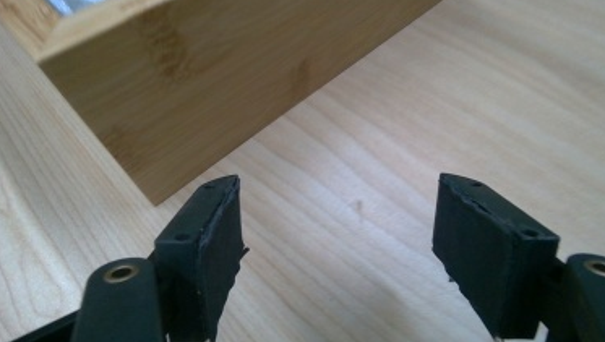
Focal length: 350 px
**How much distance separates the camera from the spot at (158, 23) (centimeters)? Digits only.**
9.9

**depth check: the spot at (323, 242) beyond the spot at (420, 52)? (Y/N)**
N

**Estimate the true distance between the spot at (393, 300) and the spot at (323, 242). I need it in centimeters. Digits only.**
3.2

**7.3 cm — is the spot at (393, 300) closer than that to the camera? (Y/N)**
N

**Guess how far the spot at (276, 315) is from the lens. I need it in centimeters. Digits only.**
12.1

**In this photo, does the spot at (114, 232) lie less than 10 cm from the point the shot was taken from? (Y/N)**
N

